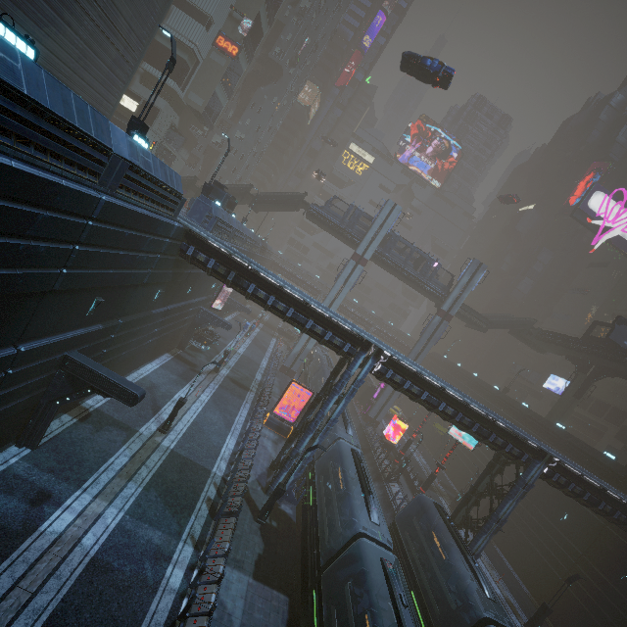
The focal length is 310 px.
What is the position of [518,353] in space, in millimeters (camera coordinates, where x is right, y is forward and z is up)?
(47506, 72562, -9184)

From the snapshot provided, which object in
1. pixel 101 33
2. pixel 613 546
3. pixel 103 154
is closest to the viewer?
pixel 103 154

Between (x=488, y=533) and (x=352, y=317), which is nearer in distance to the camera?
(x=488, y=533)

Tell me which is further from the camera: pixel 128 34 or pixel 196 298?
pixel 196 298

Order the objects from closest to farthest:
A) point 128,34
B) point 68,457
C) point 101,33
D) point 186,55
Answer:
point 68,457, point 101,33, point 128,34, point 186,55

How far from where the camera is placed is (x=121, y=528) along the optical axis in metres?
13.4

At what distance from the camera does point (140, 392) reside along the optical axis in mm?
14031

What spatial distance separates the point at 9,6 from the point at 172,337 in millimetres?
21975

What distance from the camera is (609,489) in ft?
66.9

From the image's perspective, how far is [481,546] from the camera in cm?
2112

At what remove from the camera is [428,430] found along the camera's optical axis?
5397 centimetres

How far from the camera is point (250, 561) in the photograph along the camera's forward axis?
50.5 ft

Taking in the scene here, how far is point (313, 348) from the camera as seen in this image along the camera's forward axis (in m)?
51.4

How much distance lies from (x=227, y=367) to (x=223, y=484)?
16679 millimetres

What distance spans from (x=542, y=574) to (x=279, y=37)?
81.6 metres

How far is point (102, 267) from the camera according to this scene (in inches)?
492

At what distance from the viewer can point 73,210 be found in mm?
9367

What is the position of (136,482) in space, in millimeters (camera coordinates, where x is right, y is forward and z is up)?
(-8875, 15734, -8482)

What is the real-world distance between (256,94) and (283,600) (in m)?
71.1

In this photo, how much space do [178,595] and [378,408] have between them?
115 feet

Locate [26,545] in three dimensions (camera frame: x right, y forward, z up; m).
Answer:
(-10.14, 11.09, -8.20)

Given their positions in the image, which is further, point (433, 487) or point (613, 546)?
point (433, 487)

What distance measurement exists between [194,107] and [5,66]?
44.5m
